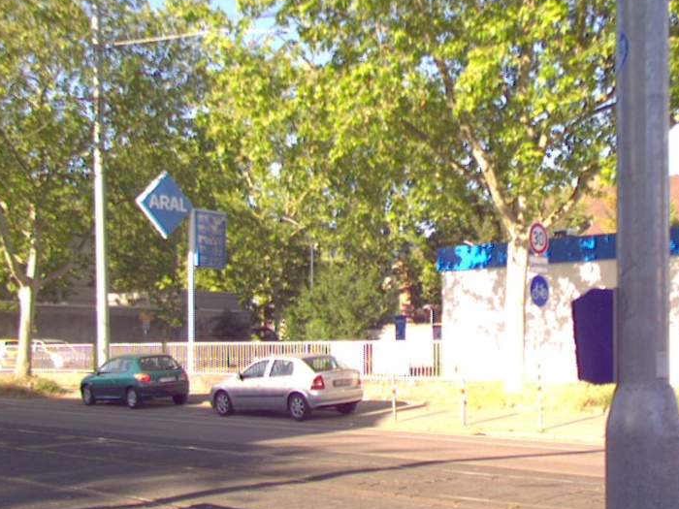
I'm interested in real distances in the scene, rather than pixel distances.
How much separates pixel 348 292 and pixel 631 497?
26.5 metres

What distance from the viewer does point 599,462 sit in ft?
39.0

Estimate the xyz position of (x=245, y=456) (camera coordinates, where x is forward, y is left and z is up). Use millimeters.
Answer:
(12315, 1185, -2524)

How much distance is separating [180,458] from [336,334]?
1981 centimetres

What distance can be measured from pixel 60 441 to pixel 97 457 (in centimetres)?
266

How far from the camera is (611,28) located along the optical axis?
192 cm

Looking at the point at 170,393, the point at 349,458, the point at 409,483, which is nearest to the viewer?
the point at 409,483

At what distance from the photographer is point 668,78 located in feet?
6.23

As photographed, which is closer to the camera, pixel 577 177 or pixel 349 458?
pixel 349 458

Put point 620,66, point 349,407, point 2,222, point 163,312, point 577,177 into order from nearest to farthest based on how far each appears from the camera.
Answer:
point 620,66
point 577,177
point 349,407
point 2,222
point 163,312

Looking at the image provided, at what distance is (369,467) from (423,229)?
59.7m

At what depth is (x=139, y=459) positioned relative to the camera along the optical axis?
12.2 m

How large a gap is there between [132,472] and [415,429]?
914cm

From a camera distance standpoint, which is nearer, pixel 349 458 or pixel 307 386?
pixel 349 458

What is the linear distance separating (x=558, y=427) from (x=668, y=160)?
54.7 ft

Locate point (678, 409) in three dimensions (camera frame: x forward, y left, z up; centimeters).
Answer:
(1840, -661, -293)

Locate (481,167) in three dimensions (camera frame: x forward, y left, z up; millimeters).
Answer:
(24362, -3586, 2095)

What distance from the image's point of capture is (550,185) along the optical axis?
20.9 m

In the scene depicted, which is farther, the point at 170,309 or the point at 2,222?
the point at 170,309

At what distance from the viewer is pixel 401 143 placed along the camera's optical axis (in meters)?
22.1

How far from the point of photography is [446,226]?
69868mm

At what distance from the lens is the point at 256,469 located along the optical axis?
10.7 meters

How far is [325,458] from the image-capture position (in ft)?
38.9
